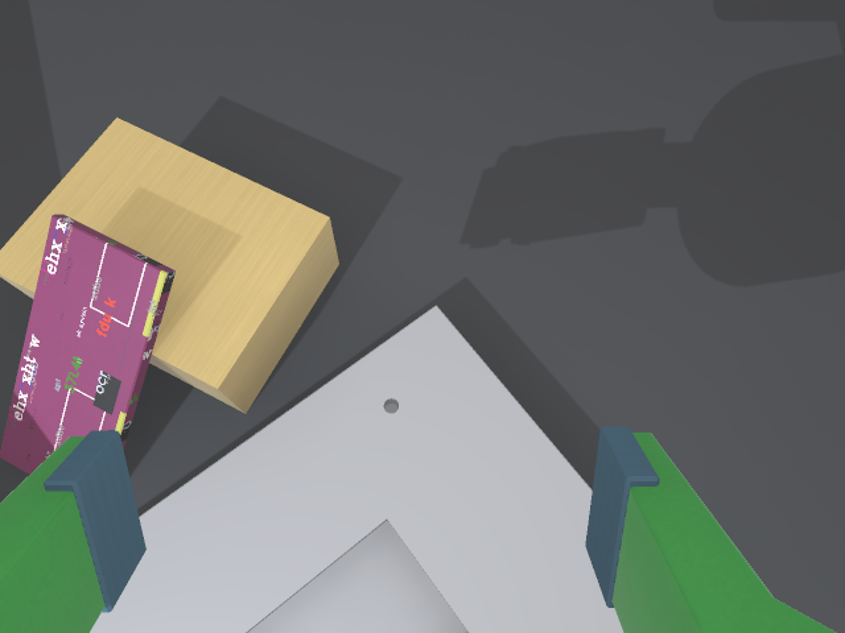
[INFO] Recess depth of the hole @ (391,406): 8mm
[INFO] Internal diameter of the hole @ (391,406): 6mm
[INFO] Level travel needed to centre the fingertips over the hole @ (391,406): 39mm
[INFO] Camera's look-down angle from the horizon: 69 degrees
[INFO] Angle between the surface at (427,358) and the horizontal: 0 degrees
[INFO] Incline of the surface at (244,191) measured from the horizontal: 0 degrees
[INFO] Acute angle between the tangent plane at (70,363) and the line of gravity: 53 degrees
